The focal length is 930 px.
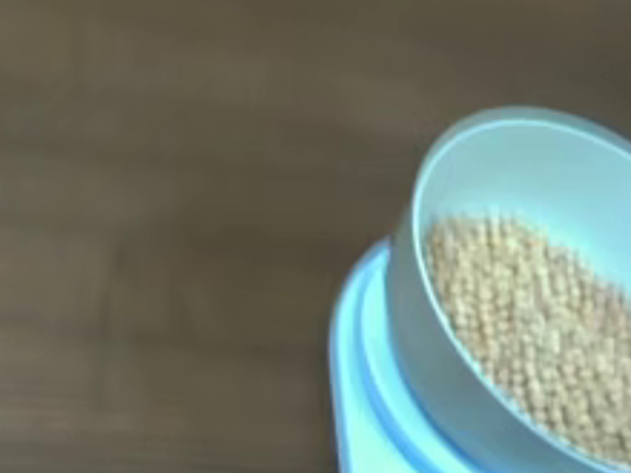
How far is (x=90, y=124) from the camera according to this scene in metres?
0.46

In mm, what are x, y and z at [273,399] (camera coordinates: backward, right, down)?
(-414, -19, 72)

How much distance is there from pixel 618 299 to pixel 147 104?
0.826 feet

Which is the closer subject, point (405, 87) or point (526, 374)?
point (526, 374)

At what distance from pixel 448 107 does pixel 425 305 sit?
9.89 inches

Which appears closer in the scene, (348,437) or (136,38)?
(348,437)

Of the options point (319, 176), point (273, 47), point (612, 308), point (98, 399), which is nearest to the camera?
point (98, 399)

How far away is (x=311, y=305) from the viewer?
0.45 meters

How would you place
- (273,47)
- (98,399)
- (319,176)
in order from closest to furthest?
(98,399) → (319,176) → (273,47)

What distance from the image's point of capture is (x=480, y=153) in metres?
0.42

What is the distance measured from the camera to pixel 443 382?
13.94 inches

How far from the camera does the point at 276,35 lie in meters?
0.55

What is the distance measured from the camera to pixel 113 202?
0.44 m

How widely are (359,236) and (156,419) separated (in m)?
0.15

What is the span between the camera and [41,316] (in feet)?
1.29

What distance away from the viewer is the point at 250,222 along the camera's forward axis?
46.4cm

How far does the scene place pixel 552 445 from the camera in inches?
13.05

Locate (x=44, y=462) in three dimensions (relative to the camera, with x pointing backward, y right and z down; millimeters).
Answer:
(-359, -107, 89)

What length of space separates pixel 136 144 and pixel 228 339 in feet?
0.37

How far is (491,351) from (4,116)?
25.3cm

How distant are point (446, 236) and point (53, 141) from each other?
193 mm

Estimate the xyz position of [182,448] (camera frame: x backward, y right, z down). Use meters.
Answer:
(-0.385, -0.056, 0.088)
